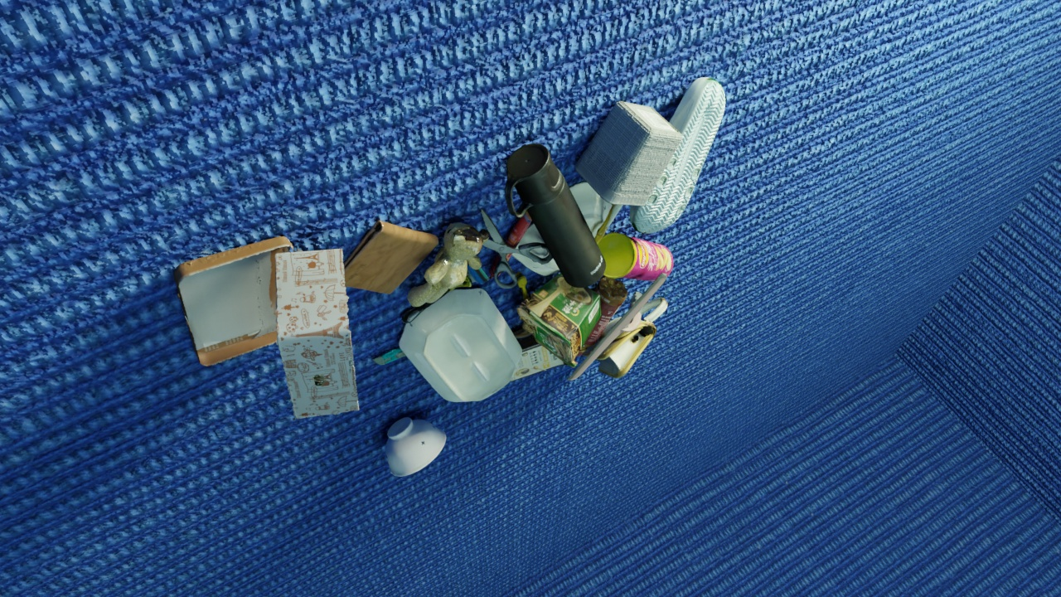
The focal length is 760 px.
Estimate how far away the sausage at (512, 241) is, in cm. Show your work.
Edges: (526, 218), (489, 274)
Physical span parallel to the image plane ≈ 9.8 cm
Span in the image = sqrt((526 - 489)^2 + (274 - 218)^2) = 67 px
Distance from the camera = focal length * physical span / span in the image = 760 * 9.8 / 67 = 111.2 cm
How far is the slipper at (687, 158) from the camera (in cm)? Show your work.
Edges: (715, 79), (645, 233)
Physical span parallel to the image plane ≈ 24.9 cm
Span in the image = sqrt((715 - 645)^2 + (233 - 79)^2) = 169 px
Distance from the camera = focal length * physical span / span in the image = 760 * 24.9 / 169 = 112.0 cm
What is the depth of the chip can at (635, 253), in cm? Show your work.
Edges: (601, 253), (673, 258)
Physical span parallel to the image plane ≈ 12.1 cm
Span in the image = sqrt((673 - 601)^2 + (258 - 253)^2) = 72 px
Distance from the camera = focal length * physical span / span in the image = 760 * 12.1 / 72 = 127.7 cm
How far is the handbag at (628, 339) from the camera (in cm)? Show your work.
Edges: (666, 299), (605, 374)
Physical span parallel to the image plane ≈ 18.5 cm
Span in the image = sqrt((666 - 605)^2 + (374 - 299)^2) = 97 px
Distance from the camera = focal length * physical span / span in the image = 760 * 18.5 / 97 = 144.9 cm
